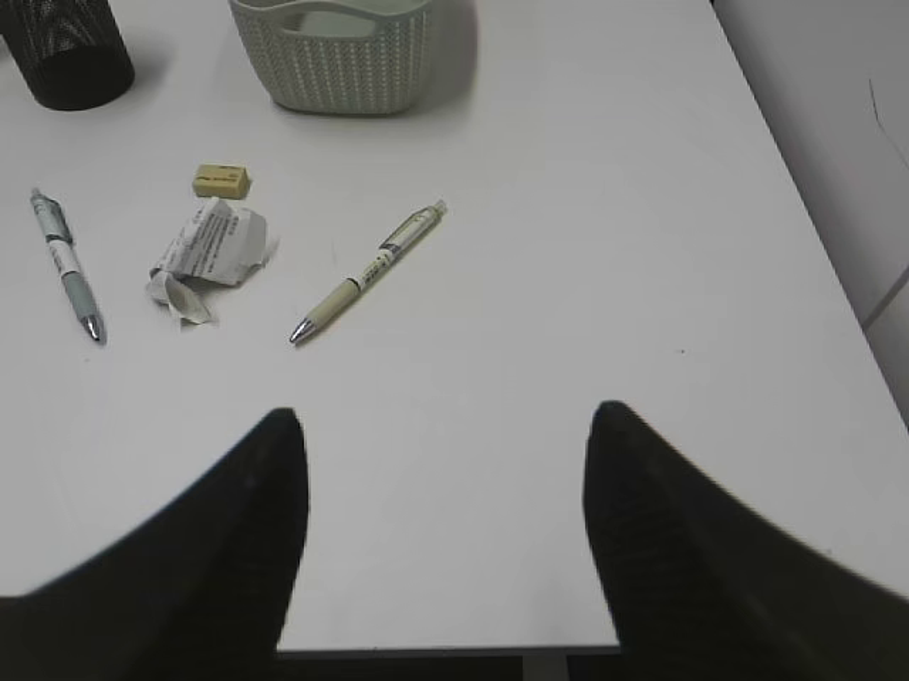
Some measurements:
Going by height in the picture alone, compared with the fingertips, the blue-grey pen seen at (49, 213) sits higher.
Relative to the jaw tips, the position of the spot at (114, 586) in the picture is lower.
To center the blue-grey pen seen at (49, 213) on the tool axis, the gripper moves 10in to the left and 2in down.
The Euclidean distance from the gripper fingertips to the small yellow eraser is 16in.
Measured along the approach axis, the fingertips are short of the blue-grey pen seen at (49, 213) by 14in.
